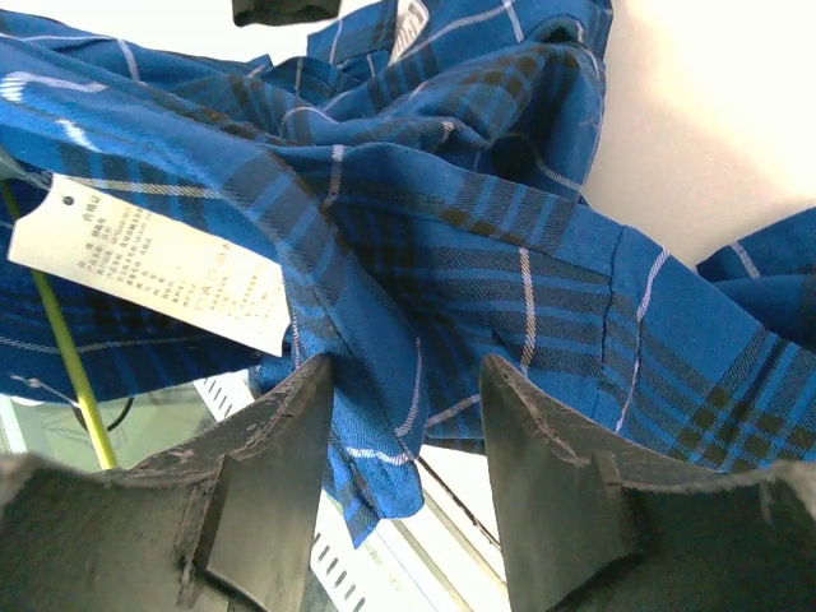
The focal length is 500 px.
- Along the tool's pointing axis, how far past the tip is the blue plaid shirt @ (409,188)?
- Approx. 1.7 inches.
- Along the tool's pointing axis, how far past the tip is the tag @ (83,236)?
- Approx. 1.5 inches.
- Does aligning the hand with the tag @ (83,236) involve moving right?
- No.
